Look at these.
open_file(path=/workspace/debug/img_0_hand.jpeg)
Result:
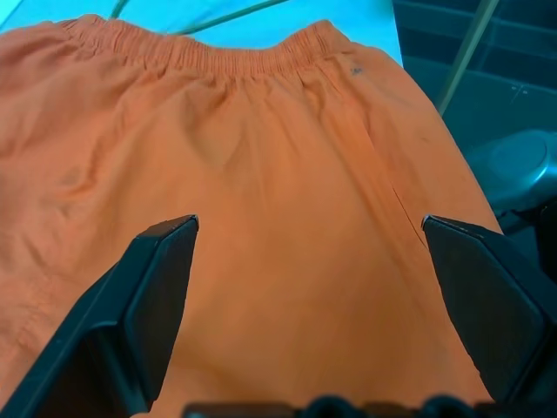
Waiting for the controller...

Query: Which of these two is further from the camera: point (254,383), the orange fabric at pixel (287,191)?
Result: The orange fabric at pixel (287,191)
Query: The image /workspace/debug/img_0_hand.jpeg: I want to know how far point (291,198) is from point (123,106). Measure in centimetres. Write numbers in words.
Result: Fourteen centimetres
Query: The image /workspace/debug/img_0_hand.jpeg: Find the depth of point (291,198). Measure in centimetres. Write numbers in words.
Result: Nineteen centimetres
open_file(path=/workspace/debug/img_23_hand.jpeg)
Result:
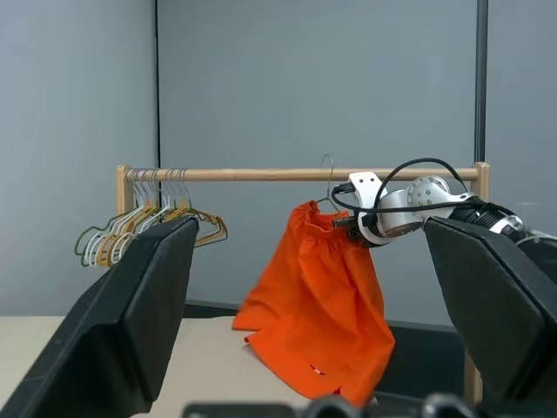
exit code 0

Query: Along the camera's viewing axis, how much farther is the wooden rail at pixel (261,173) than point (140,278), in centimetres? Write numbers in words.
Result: Sixty-eight centimetres
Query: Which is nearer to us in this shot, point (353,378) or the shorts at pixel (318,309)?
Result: Point (353,378)
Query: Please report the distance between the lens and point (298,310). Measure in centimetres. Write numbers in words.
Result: Sixty centimetres
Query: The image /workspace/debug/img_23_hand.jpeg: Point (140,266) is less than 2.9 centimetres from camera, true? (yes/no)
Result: No
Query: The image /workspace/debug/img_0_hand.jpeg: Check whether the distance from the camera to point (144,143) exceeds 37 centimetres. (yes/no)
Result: No
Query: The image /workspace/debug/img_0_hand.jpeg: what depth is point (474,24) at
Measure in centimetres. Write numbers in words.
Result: Seventy-three centimetres
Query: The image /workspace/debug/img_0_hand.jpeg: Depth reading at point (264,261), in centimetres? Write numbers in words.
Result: Eighteen centimetres
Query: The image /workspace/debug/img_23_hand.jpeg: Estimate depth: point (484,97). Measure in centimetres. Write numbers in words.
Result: One hundred twenty centimetres
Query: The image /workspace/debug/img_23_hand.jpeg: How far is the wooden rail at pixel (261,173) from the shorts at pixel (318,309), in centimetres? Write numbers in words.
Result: Thirty-two centimetres
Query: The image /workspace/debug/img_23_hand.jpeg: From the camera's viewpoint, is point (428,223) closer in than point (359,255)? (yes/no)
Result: Yes
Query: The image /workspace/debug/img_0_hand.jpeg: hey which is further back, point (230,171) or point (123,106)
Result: Point (123,106)
